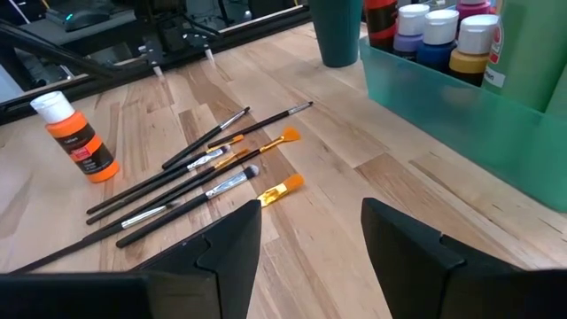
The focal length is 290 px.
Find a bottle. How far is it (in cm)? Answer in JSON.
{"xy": [67, 127], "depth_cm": 27.9}
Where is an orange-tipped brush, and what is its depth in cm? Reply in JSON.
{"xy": [292, 182], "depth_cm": 25.2}
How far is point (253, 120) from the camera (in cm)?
36.2
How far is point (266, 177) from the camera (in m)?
0.274
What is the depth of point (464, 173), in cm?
23.3
